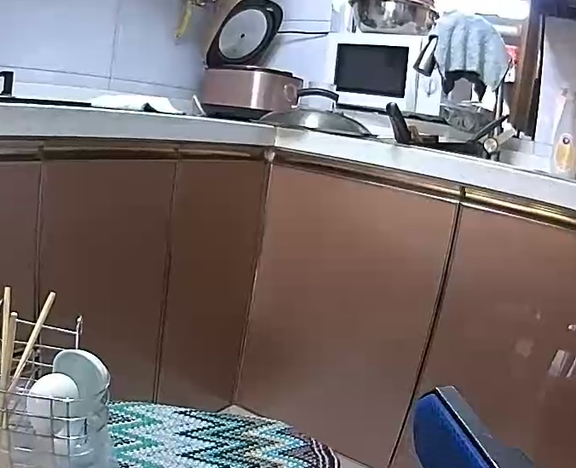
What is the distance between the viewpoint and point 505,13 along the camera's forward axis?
4.843ft

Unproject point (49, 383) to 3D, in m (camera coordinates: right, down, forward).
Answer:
(-0.177, 0.115, 0.357)

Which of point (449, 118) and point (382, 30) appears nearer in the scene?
point (449, 118)

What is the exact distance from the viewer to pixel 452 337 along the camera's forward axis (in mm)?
1019

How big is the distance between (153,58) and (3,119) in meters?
1.011

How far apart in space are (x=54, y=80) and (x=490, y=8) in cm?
134.6

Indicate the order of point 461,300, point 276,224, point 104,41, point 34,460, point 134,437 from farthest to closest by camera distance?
point 104,41
point 276,224
point 461,300
point 134,437
point 34,460

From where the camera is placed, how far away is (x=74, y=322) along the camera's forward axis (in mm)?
816

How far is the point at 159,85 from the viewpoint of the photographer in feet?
5.225

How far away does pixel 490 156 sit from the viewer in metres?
1.286

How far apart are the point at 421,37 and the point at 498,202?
759 millimetres

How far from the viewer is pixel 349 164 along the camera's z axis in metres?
1.103

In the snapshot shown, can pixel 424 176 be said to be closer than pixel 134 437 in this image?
No

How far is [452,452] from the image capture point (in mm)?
102

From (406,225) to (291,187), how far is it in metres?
0.280

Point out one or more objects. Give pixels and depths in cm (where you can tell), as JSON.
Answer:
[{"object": "rice cooker", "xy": [248, 81], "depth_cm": 154.6}, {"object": "wire utensil holder", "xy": [43, 458]}]

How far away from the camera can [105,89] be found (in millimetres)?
1410

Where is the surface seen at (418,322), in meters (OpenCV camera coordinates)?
(0.274, 0.180, 1.055)
